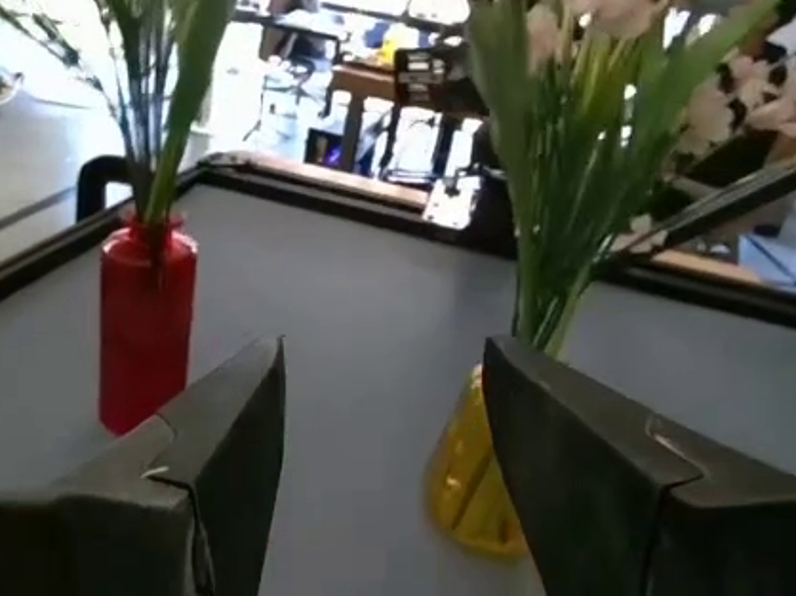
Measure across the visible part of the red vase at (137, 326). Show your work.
Real size ≈ 4.8 cm
Edge pixels: (102, 326), (190, 328)
Size in pixels = √((190 − 102)² + (328 − 326)²) = 88 px
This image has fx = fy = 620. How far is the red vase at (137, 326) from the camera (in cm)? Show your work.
Distance = focal length × real size ÷ size in pixels = 620 × 4.8 ÷ 88 = 33.8 cm
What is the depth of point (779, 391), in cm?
53.6
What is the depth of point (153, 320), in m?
0.342
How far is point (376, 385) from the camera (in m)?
0.452
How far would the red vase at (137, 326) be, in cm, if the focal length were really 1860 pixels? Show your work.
Distance = focal length × real size ÷ size in pixels = 1860 × 4.8 ÷ 88 = 101.5 cm
